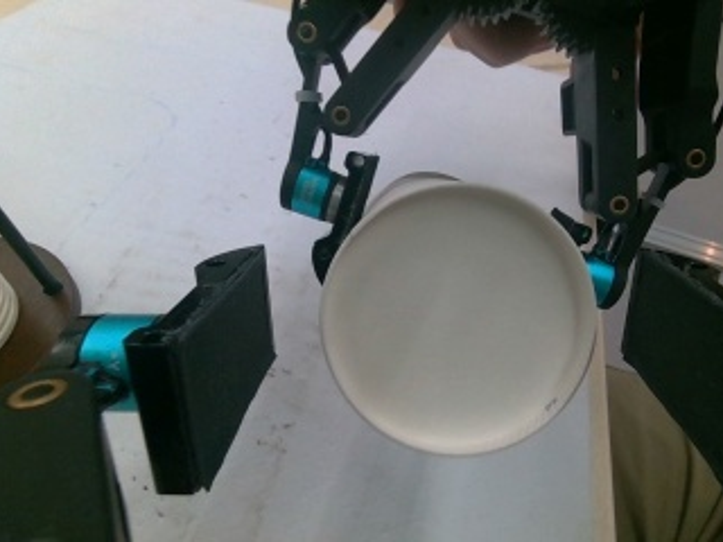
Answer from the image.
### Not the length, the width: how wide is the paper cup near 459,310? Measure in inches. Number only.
2.2

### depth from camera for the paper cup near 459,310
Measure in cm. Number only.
9.8

